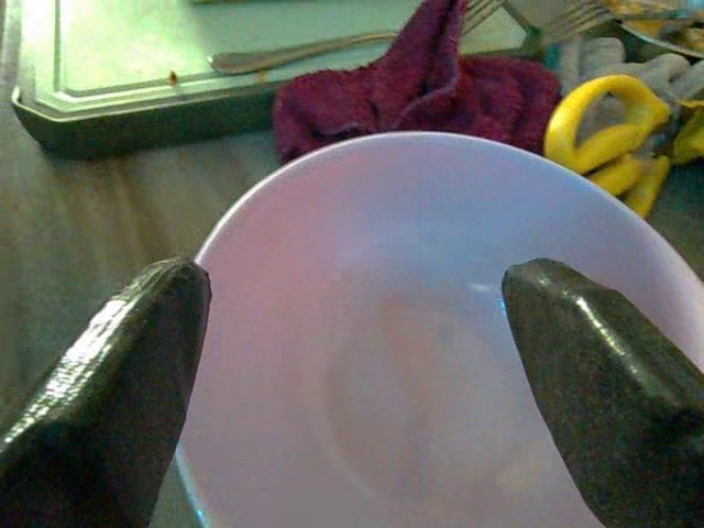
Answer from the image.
Between the bowl located at 440,331 and the point at 593,63, the lens is nearest to the bowl located at 440,331.
Seen from the camera, the point at 211,205 lies at a depth of 21.2 cm.
Out of the point at 122,183 and the point at 172,409, the one further from the camera is the point at 122,183.
The z-distance from the camera to the point at 558,217 is 15.3 cm.
The camera's distance to the point at 535,58 comes out to 24.0 cm.
Judging by eye, the point at 404,320 is 17.7 cm from the camera.
